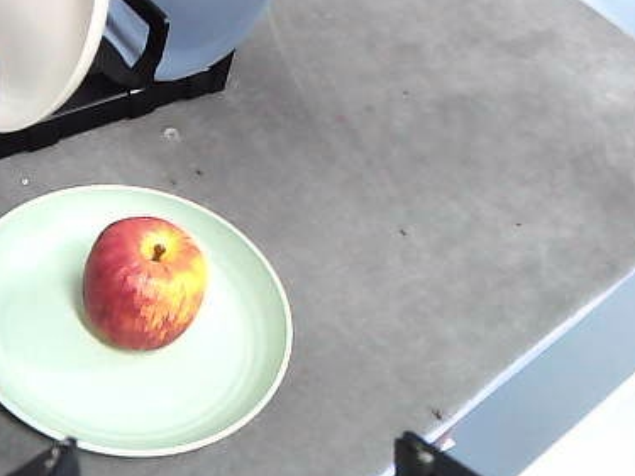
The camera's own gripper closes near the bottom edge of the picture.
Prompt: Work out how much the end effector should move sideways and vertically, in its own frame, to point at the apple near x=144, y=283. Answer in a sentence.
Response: The in-plane displacement from the gripper axis to the apple near x=144, y=283 amounts to 5.2 centimetres to the left and 6.5 centimetres down.

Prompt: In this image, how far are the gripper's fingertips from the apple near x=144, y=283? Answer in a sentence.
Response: The straight-line distance between the gripper tips and the apple near x=144, y=283 is 29.8 centimetres.

